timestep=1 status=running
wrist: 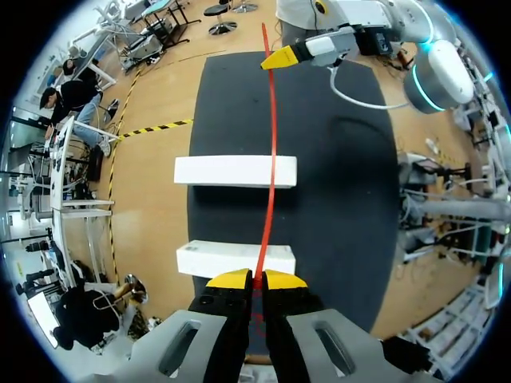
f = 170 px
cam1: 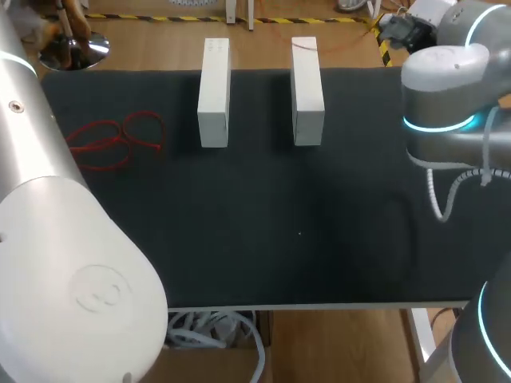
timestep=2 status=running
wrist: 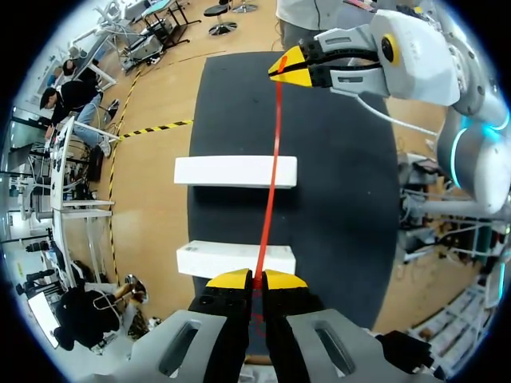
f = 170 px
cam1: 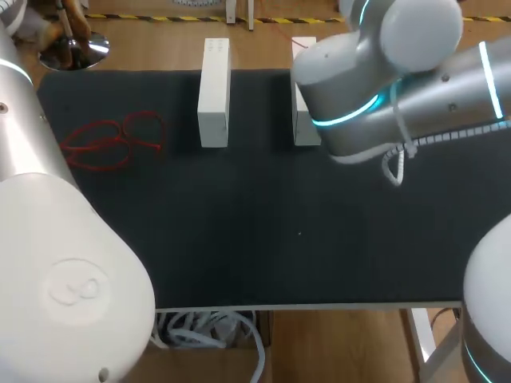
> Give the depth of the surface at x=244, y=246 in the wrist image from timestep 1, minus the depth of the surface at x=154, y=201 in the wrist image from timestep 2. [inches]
-33.5 inches.
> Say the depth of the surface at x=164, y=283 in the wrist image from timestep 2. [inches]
50.5 inches.
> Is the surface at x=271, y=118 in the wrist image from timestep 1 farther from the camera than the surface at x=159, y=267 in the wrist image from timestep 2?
Nope.
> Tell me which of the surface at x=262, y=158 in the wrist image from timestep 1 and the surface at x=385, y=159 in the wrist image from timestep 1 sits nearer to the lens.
The surface at x=262, y=158 in the wrist image from timestep 1.
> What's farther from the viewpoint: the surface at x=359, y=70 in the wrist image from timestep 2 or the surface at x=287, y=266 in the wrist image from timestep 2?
The surface at x=287, y=266 in the wrist image from timestep 2.
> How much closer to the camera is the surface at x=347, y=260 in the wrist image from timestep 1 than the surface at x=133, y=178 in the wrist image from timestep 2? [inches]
34.5 inches.
